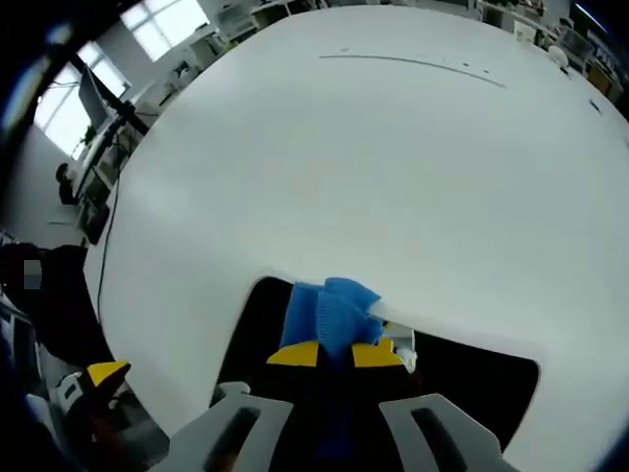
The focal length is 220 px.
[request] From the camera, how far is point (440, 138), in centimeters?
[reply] roughly 16.7 centimeters
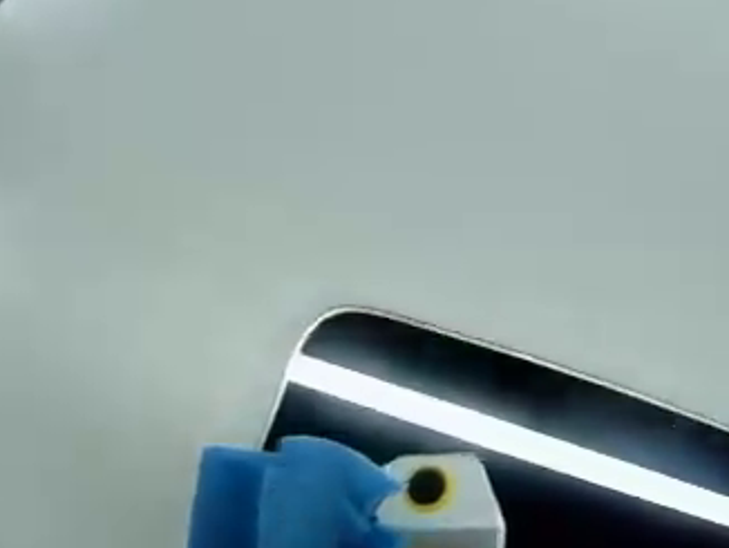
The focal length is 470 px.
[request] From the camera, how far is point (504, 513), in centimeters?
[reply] roughly 11.9 centimeters
